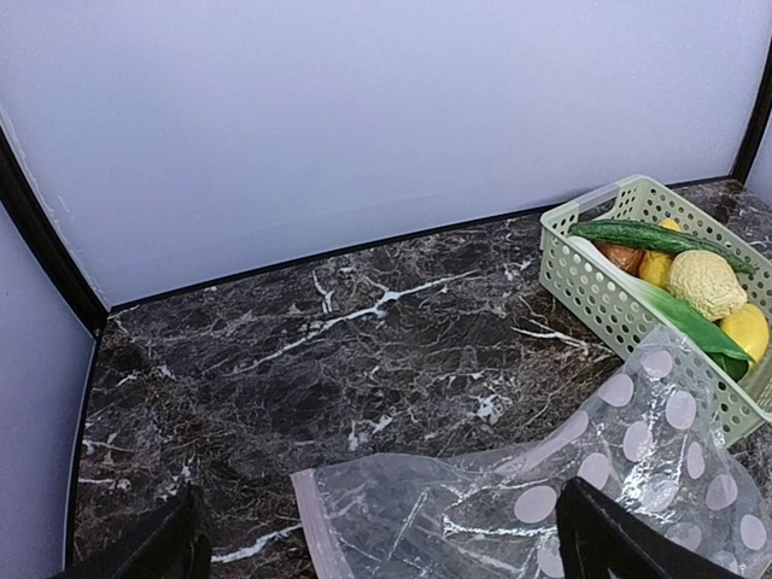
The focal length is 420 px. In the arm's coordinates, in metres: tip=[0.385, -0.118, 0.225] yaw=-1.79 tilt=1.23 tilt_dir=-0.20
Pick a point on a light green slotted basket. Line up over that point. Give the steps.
Light green slotted basket: pixel (588, 284)
Where the gripper would land: below the image
Error right in the image ≈ 0.189 m
Error up in the image ≈ 0.235 m
Image right, in the arm's axes = (cos(yaw), sin(yaw)) = (cos(-1.79), sin(-1.79)) = (-0.217, -0.976)
Image up, in the arm's axes = (-sin(yaw), cos(yaw)) = (0.976, -0.217)
Move = error right × image right + error up × image up = 0.189 × (-0.217, -0.976) + 0.235 × (0.976, -0.217) = (0.188, -0.235) m
Target = tip + move = (0.385, -0.118) + (0.188, -0.235) = (0.573, -0.353) m
Distance to move = √(0.188² + (-0.235)²) = 0.301 m
Lined up already (within 0.02 m)? 0.301 ≥ 0.02, so no
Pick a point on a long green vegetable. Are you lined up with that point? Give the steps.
Long green vegetable: pixel (631, 234)
Where the gripper would land: below the image
Error right in the image ≈ 0.251 m
Error up in the image ≈ 0.274 m
Image right, in the arm's axes = (cos(yaw), sin(yaw)) = (cos(-1.79), sin(-1.79)) = (-0.217, -0.976)
Image up, in the arm's axes = (-sin(yaw), cos(yaw)) = (0.976, -0.217)
Move = error right × image right + error up × image up = 0.251 × (-0.217, -0.976) + 0.274 × (0.976, -0.217) = (0.213, -0.304) m
Target = tip + move = (0.385, -0.118) + (0.213, -0.304) = (0.598, -0.422) m
Distance to move = √(0.213² + (-0.304)²) = 0.371 m
Lined up (within 0.02 m)? 0.371 ≥ 0.02, so no
